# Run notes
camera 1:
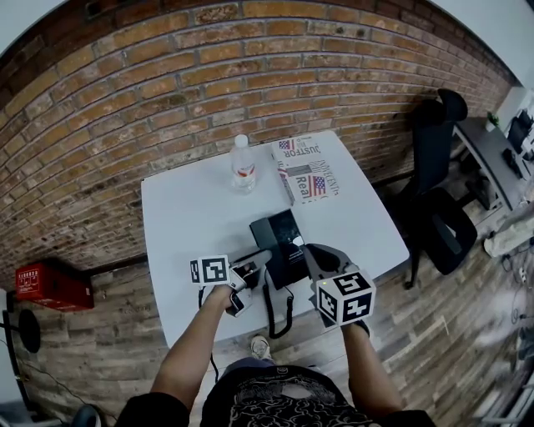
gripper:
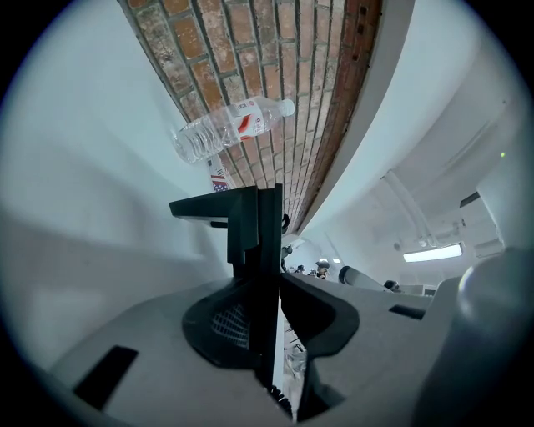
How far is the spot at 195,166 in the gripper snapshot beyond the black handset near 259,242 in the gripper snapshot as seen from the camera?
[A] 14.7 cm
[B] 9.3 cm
[A]
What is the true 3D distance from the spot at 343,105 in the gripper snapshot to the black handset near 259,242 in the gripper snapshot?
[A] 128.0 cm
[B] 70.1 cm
[B]
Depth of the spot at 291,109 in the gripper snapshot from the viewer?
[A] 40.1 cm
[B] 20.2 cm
[B]
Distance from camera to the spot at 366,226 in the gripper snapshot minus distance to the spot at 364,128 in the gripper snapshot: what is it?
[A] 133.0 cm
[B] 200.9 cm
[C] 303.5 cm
[B]
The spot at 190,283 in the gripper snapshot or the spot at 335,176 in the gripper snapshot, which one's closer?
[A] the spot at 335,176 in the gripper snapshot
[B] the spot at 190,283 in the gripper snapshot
[B]
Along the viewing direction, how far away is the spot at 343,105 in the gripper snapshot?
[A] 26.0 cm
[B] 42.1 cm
[B]
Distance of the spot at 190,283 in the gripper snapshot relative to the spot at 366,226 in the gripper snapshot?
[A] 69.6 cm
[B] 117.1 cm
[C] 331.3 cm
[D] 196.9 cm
[C]
